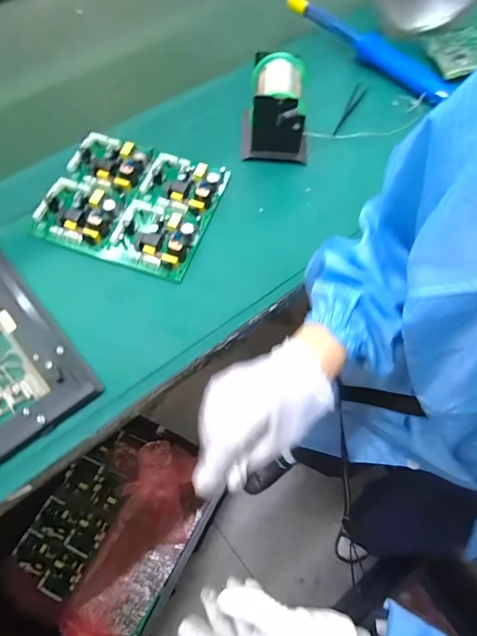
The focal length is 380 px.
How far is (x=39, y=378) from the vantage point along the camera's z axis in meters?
0.387

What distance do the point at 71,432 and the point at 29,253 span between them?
22.0cm

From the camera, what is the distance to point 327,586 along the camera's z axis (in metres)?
0.892

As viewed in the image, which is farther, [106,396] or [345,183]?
[345,183]

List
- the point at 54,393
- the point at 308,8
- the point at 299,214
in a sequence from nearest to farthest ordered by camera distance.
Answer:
the point at 54,393, the point at 299,214, the point at 308,8

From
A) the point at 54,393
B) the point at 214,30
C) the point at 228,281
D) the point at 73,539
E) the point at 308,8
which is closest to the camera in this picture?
the point at 54,393

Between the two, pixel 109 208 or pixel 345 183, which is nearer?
pixel 109 208

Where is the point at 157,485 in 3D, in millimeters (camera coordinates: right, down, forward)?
(-189, 398, 841)

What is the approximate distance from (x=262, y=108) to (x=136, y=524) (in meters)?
0.884

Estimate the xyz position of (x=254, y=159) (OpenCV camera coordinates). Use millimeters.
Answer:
(24, -206, 539)

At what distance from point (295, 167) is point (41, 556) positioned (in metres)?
0.994

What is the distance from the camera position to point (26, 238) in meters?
0.472

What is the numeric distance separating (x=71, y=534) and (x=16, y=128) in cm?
85.2

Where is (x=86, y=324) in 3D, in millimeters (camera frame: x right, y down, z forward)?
(-163, 11, 416)

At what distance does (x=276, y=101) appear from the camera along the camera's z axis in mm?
471

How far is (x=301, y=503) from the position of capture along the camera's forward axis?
3.235ft

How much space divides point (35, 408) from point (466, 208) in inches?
15.25

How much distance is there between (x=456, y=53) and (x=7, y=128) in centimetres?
72.6

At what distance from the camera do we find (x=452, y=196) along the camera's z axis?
199 millimetres

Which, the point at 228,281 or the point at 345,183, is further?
the point at 345,183

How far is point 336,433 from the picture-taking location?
629mm

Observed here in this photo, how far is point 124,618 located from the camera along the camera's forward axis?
0.791 m

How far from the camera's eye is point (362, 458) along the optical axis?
57.5 cm
